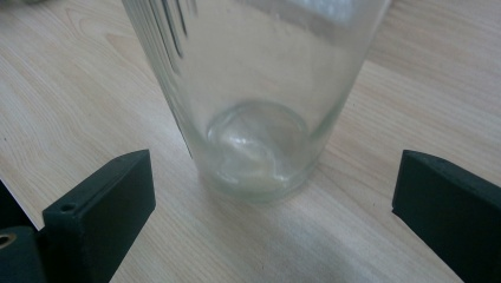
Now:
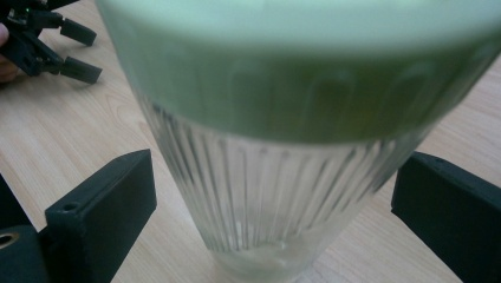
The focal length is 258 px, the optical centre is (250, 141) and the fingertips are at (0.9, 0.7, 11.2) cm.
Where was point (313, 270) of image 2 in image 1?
[320, 174]
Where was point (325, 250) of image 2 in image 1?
[325, 147]
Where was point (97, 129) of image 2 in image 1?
[55, 43]
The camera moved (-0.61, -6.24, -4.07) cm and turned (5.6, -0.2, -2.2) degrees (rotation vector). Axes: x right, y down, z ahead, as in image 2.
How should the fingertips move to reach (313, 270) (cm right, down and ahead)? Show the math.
Same point in image 1: (320, 174)
Lens distortion: small
With the camera's turn undone = (320, 174) rotated by (-5.6, 0.2, 2.2) degrees = (320, 203)
Parallax in y = 203 − 270 = -67 px
Pixels from centre = 203 − 141 = 62 px
Depth = (focal length × move down − pixels from centre × move ahead) / parallax = (258 × (-6.24) − 62 × (-4.07)) / (-67) = (-1609.92 − (-252.34)) / (-67) = -1357.58 / (-67) = 20.3 cm
Right of the camera ≈ 5.1 cm
Down from the camera ≈ 10.3 cm
From the fingertips = (right, down, depth) − fingertips = (5.1, 10.3, 20.3) − (0.9, 0.7, 11.2) = (4.2, 9.6, 9.1) cm
Between the fingers? no
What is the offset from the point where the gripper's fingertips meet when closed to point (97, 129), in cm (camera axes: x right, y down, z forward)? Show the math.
Same point in image 1: (55, 43)
Lens distortion: small
With the camera's turn undone = (55, 43) rotated by (-5.6, 0.2, 2.2) degrees = (66, 64)
Parallax in y = 64 − 129 = -65 px
Pixels from centre = 64 − 141 = -77 px
Depth = (focal length × move down − pixels from centre × move ahead) / parallax = (258 × (-6.24) − (-77) × (-4.07)) / (-65) = (-1609.92 − 313.39) / (-65) = -1923.31 / (-65) = 29.6 cm
Right of the camera = (x − centre x) × depth / focal length = (97 − 250) × 29.6 / 258 = -17.6 cm
Down from the camera = (y − centre y) × depth / focal length = (129 − 141) × 29.6 / 258 = -1.4 cm
From the fingertips = (right, down, depth) − fingertips = (-17.6, -1.4, 29.6) − (0.9, 0.7, 11.2) = (-18.5, -2.1, 18.4) cm
Between the fingers? no
